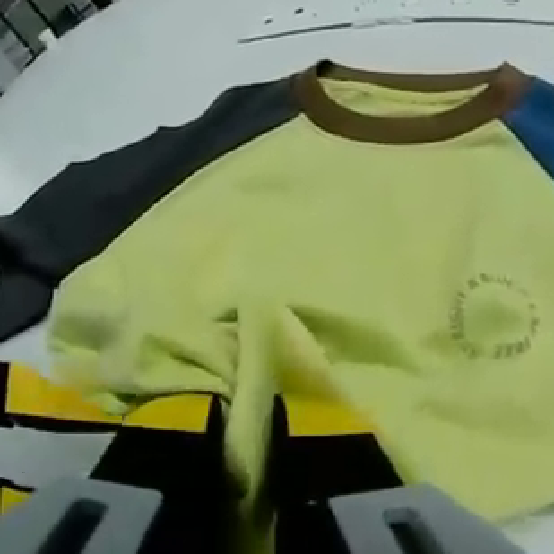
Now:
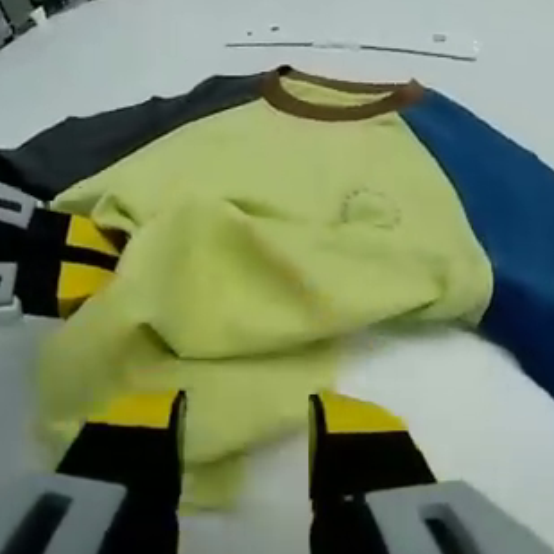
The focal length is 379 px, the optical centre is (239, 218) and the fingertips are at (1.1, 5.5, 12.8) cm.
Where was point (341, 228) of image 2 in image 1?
[457, 359]
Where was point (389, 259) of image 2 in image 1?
[530, 420]
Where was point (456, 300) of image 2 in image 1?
out of view
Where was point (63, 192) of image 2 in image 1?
[68, 278]
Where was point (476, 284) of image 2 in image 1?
out of view
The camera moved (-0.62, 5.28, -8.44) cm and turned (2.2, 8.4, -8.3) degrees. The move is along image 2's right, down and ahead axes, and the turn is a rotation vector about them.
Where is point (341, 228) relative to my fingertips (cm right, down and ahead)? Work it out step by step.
In image 1: (457, 359)
Lens distortion: too large to triangulate
Depth by eye ≈ 19.7 cm
Right of the camera = (x - centre x) × depth / focal length = (341 - 239) × 19.7 / 379 = 5.3 cm
Down from the camera = (y - centre y) × depth / focal length = (228 - 218) × 19.7 / 379 = 0.5 cm
From the fingertips = (right, down, depth) - fingertips = (5.3, 0.5, 19.7) - (1.1, 5.5, 12.8) = (4.2, -5.0, 6.9) cm
Is that point where the fingertips would close? no
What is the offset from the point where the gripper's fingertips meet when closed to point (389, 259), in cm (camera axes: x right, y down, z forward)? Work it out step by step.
In image 1: (530, 420)
Lens distortion: too large to triangulate
Depth by eye ≈ 17.2 cm
Right of the camera ≈ 7.3 cm
Down from the camera ≈ 2.0 cm
From the fingertips = (right, down, depth) - fingertips = (7.3, 2.0, 17.2) - (1.1, 5.5, 12.8) = (6.2, -3.5, 4.4) cm
Is that point where the fingertips would close? no
